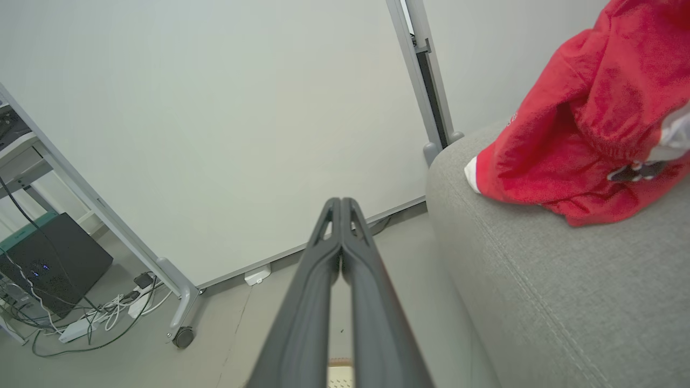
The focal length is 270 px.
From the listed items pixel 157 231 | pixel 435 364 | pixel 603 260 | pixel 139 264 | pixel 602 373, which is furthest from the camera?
pixel 139 264

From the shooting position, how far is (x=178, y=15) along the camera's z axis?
57.7 cm

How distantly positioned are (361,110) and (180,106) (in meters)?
0.469

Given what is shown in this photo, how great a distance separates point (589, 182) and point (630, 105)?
0.239ft

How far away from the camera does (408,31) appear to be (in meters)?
0.624

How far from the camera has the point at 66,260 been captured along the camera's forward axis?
1.556m

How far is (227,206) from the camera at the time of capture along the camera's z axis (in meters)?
0.817

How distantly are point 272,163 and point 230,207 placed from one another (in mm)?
208

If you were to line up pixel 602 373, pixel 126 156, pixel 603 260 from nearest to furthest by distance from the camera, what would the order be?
pixel 602 373 < pixel 603 260 < pixel 126 156

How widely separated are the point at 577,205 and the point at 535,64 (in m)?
0.633

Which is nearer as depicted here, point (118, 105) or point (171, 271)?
point (118, 105)

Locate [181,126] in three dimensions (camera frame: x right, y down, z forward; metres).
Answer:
(-0.429, -0.176, 0.695)

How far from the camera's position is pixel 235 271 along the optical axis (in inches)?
37.21

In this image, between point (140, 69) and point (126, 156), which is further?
point (126, 156)

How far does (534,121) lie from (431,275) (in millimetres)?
539

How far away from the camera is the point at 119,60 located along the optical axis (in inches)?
24.07

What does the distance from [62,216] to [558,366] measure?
7.912 ft

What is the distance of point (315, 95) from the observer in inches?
26.70

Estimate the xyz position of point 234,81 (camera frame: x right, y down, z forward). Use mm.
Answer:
(-268, -276, 651)

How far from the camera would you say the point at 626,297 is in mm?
173

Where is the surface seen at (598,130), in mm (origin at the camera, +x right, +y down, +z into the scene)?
(194, -47, 191)

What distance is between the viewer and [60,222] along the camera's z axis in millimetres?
1592

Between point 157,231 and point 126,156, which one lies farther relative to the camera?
point 157,231
